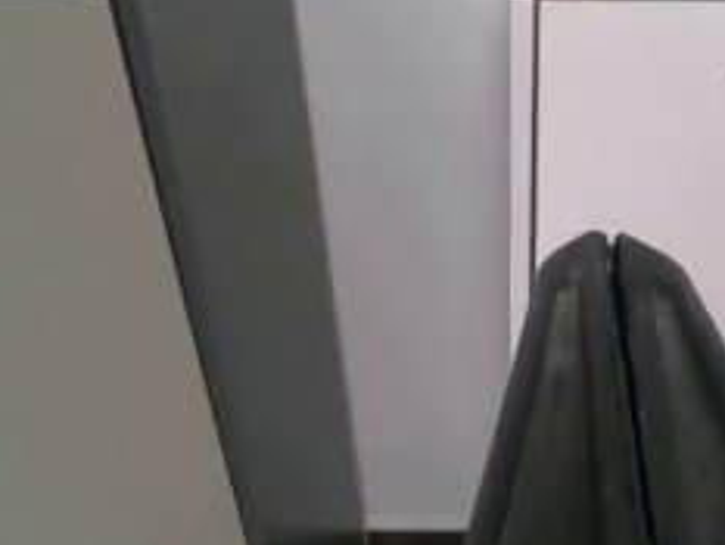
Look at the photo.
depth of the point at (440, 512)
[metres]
About 1.191 m.
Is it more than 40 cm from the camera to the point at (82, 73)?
Yes.
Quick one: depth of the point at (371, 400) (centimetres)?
About 108.8 cm.
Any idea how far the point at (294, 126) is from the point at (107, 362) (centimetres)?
About 25.9 cm.
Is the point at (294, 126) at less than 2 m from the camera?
Yes.
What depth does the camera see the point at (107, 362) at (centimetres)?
About 65.9 cm.
